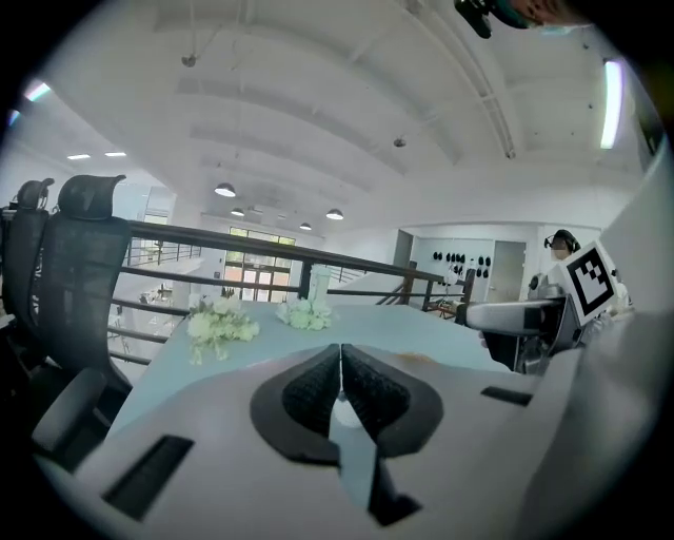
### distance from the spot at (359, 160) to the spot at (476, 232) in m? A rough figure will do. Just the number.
3.6

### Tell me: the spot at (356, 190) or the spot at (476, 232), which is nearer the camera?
spot at (476, 232)

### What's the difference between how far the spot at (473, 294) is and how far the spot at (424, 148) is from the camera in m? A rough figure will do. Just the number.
1.0

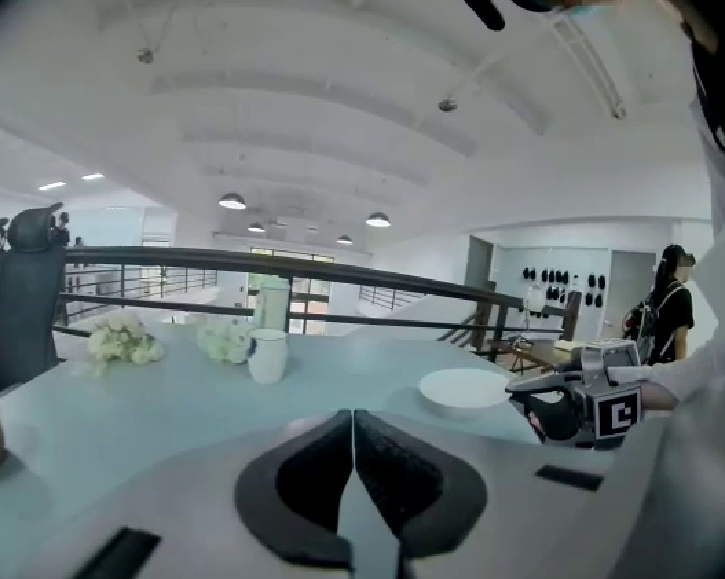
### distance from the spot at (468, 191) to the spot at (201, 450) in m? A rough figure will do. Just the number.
4.6

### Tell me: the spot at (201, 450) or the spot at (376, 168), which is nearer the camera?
spot at (201, 450)

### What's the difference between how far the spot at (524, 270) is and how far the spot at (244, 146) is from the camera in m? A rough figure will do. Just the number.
0.6

